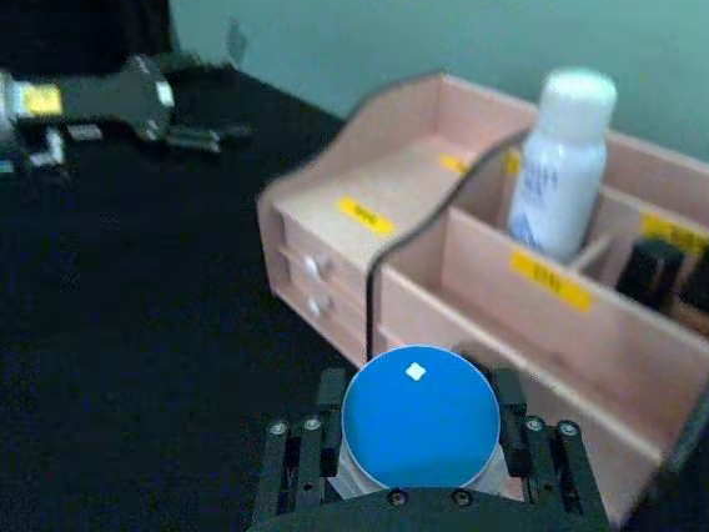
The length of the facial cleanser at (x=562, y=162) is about 3.9 inches.
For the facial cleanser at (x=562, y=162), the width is 1.7 inches.
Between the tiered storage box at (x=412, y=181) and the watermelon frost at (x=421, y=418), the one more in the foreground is the watermelon frost.
